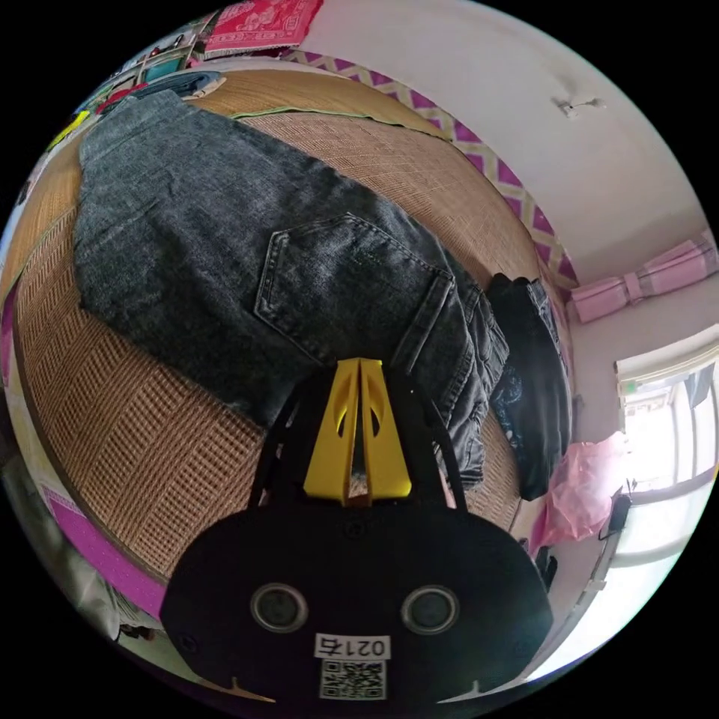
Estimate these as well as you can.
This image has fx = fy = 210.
1. Between the spot at pixel (183, 475) and the spot at pixel (490, 439), which is further from where the shot was taken?
spot at pixel (490, 439)
2. is the spot at pixel (525, 467) behind the spot at pixel (469, 221) depth-wise
True or false?
False
3. How far from the camera would you say the spot at pixel (225, 425) is in centimetres? Number only.
24.1
4. Need depth of the spot at pixel (443, 234) from the camera. Measure in centimetres. Number only.
53.1
5. Give me the range from the camera to the spot at pixel (235, 448). Measure in centimetres. Number only.
24.1
6. Distance of the spot at pixel (183, 475) relative to the spot at pixel (235, 448) in centimetres? Number only.
8.8
7. Tell me how far it is between the spot at pixel (225, 425) and the spot at pixel (469, 221). Measure in centimetres. Number only.
99.6
